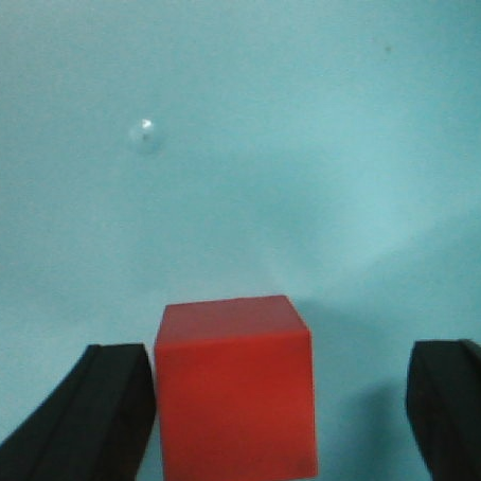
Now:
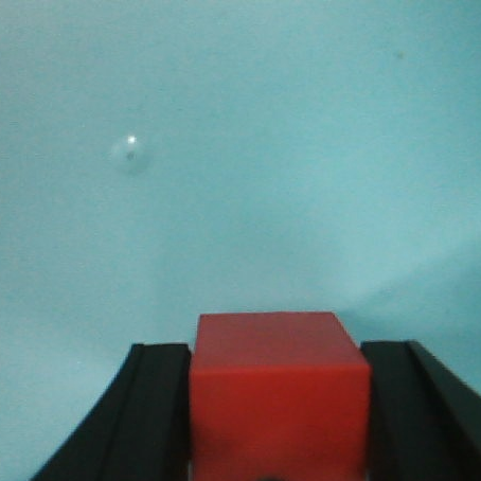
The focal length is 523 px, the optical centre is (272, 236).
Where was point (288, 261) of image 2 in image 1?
[289, 234]
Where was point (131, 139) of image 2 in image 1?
[148, 123]
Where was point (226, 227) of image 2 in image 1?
[232, 203]
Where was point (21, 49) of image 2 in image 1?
[48, 40]
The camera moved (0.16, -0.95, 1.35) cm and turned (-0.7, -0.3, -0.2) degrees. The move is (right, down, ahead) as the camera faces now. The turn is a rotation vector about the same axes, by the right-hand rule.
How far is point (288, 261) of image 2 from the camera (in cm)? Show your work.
Match in image 1: (289, 234)
Lens distortion: small
With the camera's turn undone = (289, 234) rotated by (0.7, 0.3, 0.2) degrees = (292, 228)
Parallax in y = 228 − 261 = -33 px
Pixels from centre = 228 − 236 = -8 px
Depth = (focal length × move down − pixels from centre × move ahead) / parallax = (523 × (-0.95) − (-8) × 1.35) / (-33) = (-496.85 − (-10.8)) / (-33) = -486.05 / (-33) = 14.7 cm
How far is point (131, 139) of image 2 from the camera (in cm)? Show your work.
Match in image 1: (148, 123)
Lens distortion: small
With the camera's turn undone = (148, 123) rotated by (0.7, 0.3, 0.2) degrees = (151, 116)
Parallax in y = 116 − 139 = -23 px
Pixels from centre = 116 − 236 = -120 px
Depth = (focal length × move down − pixels from centre × move ahead) / parallax = (523 × (-0.95) − (-120) × 1.35) / (-23) = (-496.85 − (-162)) / (-23) = -334.85 / (-23) = 14.6 cm
